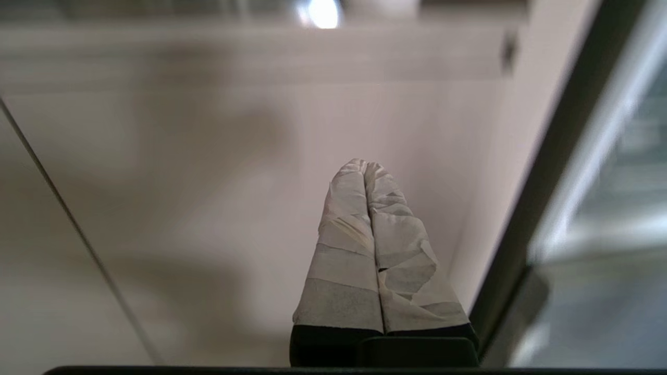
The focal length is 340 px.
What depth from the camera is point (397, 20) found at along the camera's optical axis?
265 mm

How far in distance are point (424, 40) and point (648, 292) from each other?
461 millimetres

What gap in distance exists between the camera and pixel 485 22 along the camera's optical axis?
0.279 metres

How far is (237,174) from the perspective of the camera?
0.328 metres

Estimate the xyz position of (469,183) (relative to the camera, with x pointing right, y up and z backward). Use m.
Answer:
(0.157, 0.009, -0.393)

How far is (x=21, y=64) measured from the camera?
24.2 centimetres

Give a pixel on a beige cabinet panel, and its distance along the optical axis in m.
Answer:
(209, 182), 0.327 m

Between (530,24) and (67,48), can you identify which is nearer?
(67,48)

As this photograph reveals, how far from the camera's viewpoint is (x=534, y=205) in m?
0.456

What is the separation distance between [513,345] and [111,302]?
584mm

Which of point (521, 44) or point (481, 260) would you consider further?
point (481, 260)

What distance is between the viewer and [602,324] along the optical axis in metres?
0.478

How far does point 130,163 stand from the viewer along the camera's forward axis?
30.0 cm

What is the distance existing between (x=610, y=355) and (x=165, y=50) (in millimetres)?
732

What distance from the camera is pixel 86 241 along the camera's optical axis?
33.8cm

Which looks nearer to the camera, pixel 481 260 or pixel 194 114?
pixel 194 114

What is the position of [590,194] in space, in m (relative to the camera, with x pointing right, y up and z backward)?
(0.322, -0.005, -0.423)

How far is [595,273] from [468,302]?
0.177m
